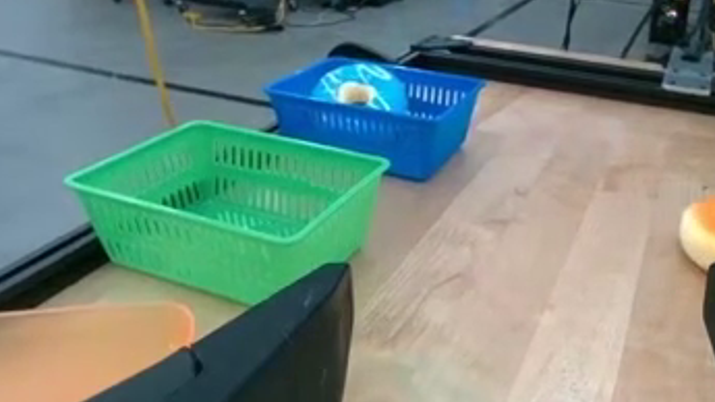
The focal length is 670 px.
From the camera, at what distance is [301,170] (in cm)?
45.3

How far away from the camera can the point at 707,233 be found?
1.300 feet

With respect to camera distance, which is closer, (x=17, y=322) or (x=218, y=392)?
(x=218, y=392)

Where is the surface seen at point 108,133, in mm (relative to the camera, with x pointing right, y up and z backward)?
(-922, 259, -2700)

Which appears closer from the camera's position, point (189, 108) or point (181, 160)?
point (181, 160)

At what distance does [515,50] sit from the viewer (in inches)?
32.50

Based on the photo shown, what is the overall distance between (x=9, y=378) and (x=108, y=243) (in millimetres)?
127

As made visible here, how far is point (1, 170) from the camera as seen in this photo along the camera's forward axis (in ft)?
8.02

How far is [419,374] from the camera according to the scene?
1.090ft

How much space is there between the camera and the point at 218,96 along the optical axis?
3.03 meters

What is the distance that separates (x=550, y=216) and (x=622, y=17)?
3.78 meters

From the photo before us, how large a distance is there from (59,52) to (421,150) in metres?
3.48

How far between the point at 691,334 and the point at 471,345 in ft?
0.40

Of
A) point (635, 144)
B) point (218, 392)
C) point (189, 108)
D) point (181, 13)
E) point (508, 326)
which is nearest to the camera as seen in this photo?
point (218, 392)

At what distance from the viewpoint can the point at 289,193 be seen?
0.46 meters

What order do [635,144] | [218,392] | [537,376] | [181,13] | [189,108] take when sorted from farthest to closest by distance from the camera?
[181,13], [189,108], [635,144], [537,376], [218,392]

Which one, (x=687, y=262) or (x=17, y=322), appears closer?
(x=17, y=322)

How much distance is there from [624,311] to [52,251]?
328mm

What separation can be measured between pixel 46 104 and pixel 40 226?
1074mm

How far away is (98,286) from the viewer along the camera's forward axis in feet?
1.34

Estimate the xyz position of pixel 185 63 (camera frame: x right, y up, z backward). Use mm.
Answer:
(-827, 682, -3442)

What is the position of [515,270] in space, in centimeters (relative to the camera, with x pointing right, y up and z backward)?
(9.9, -4.3, -41.1)

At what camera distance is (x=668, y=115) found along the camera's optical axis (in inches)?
25.65
